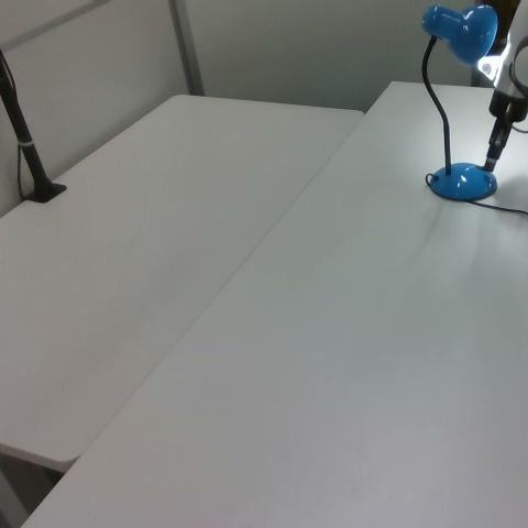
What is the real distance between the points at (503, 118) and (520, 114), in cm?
3.3
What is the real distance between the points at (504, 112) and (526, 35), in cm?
15.0
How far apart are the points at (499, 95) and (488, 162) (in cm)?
14.8
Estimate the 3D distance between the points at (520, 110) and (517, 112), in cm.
0.7
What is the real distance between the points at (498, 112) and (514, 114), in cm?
2.9
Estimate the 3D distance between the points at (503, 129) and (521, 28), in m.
0.193
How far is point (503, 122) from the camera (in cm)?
127.6
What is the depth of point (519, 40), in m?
1.176
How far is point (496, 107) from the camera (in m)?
1.270
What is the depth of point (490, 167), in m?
1.368
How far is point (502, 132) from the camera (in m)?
1.287
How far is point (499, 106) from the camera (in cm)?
126.3
